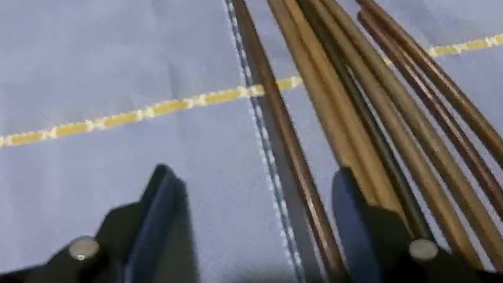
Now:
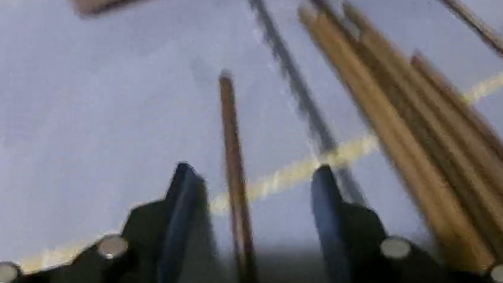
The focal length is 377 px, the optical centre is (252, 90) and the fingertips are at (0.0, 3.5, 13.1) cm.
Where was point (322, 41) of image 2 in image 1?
out of view
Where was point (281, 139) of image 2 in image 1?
[220, 67]
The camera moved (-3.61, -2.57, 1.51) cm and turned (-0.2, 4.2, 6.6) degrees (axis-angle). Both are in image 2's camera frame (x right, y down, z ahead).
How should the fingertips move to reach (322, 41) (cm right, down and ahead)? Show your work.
In image 1: out of view, so can't triangulate
Depth ≈ 15.9 cm
Right of the camera = (x - centre x) · depth / focal length = (322 - 252) · 15.9 / 377 = 3.0 cm
Down from the camera = (y - centre y) · depth / focal length = (41 - 90) · 15.9 / 377 = -2.1 cm
Offset = (right, down, depth) - fingertips = (3.0, -2.1, 15.9) - (0.0, 3.5, 13.1) = (3.0, -5.6, 2.8) cm
Between the fingers? no
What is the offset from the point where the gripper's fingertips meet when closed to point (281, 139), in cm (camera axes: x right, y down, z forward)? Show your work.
In image 1: (220, 67)
Lens distortion: small
With the camera's turn undone = (220, 67) rotated by (0.2, -4.2, -6.6) degrees = (189, 71)
Parallax in x = 189 - 281 = -92 px
Pixels from centre = 189 - 252 = -63 px
Depth = (focal length · move right - pixels from centre · move ahead) / parallax = (377 · (-3.61) - (-63) · 1.51) / (-92) = (-1360.97 - (-95.13)) / (-92) = -1265.84 / (-92) = 13.8 cm
Right of the camera = (x - centre x) · depth / focal length = (281 - 252) · 13.8 / 377 = 1.1 cm
Down from the camera = (y - centre y) · depth / focal length = (139 - 90) · 13.8 / 377 = 1.8 cm
Offset = (right, down, depth) - fingertips = (1.1, 1.8, 13.8) - (0.0, 3.5, 13.1) = (1.1, -1.7, 0.7) cm
Between the fingers? maybe
